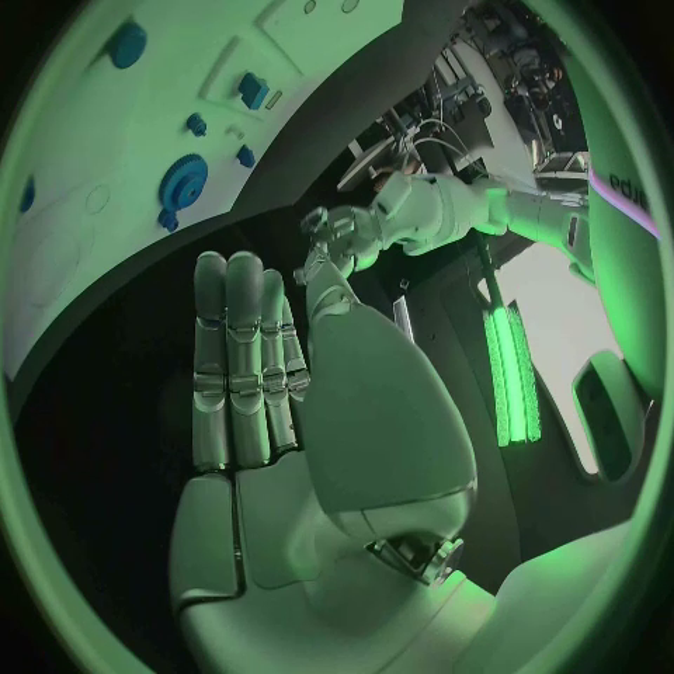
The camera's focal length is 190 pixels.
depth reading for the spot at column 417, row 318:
2.63 m.
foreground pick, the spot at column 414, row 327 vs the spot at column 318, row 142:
The spot at column 318, row 142.
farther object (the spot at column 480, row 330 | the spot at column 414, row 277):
The spot at column 414, row 277.
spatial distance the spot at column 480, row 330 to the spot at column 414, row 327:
1.00 m.
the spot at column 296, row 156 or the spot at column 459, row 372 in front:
The spot at column 296, row 156.
